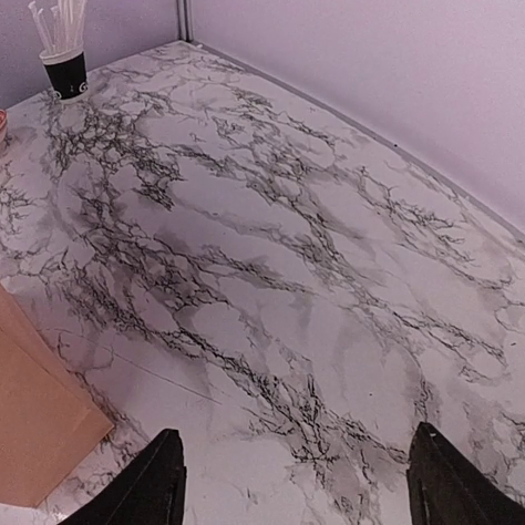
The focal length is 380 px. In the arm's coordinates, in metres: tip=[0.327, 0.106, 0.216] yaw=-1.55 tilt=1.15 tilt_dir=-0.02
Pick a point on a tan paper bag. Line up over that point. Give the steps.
Tan paper bag: at (26, 424)
Spot straight below the gripper: (272, 499)
Offset right in the picture ~ -0.157 m
Offset up in the picture ~ 0.018 m
Picture right, in the arm's axes = (cos(yaw), sin(yaw)) = (cos(-1.55), sin(-1.55)) = (0.021, -1.000)
Picture up, in the arm's axes = (-sin(yaw), cos(yaw)) = (1.000, 0.021)
Move = offset right * picture right + offset up * picture up = -0.157 * (0.021, -1.000) + 0.018 * (1.000, 0.021) = (0.015, 0.157) m
New position = tip + move = (0.327, 0.106) + (0.015, 0.157) = (0.342, 0.263) m
Length of the move = sqrt(0.015**2 + 0.157**2) = 0.158 m
Already lined up (within 0.02 m)? 0.158 >= 0.02, so no
